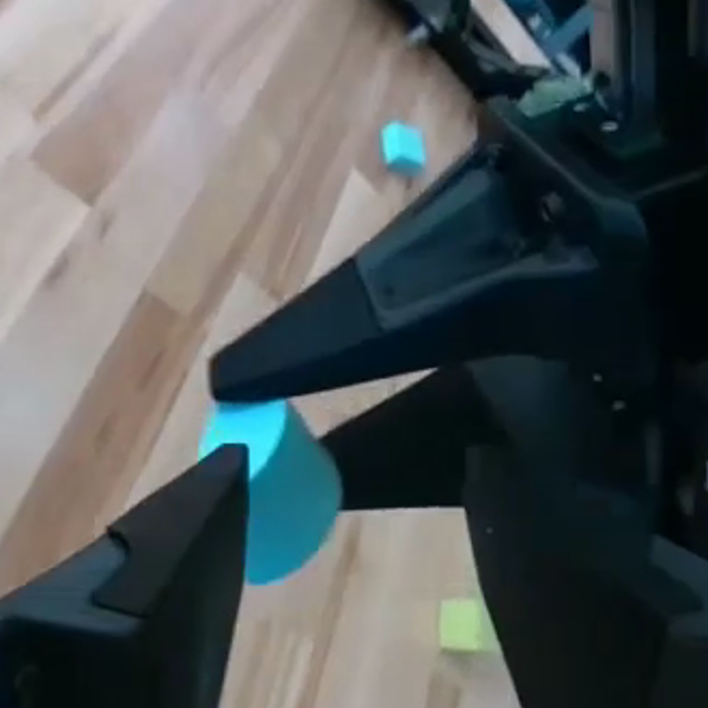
Tell me the along-axis distance from the gripper's tips to the yellow-green block. Answer in inches.
around 9.8 inches
Looking at the image, does the yellow-green block sit to the right of the end effector?
yep
Along the gripper's own up/down axis, how far is the yellow-green block from the gripper's pointing line? Answer in inches.
down: 9.6 inches
